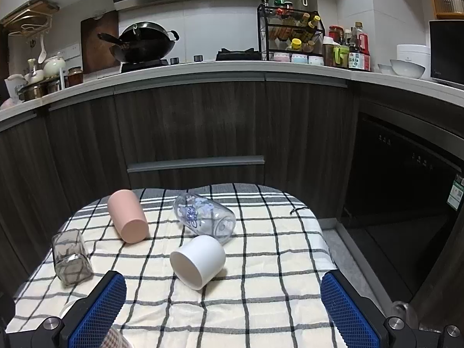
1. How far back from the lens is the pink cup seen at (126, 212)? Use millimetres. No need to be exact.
Approximately 436 millimeters.
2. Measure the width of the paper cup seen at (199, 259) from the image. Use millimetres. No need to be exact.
It's about 85 millimeters across.
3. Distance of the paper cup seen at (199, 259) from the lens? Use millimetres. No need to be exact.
Maybe 323 millimeters.
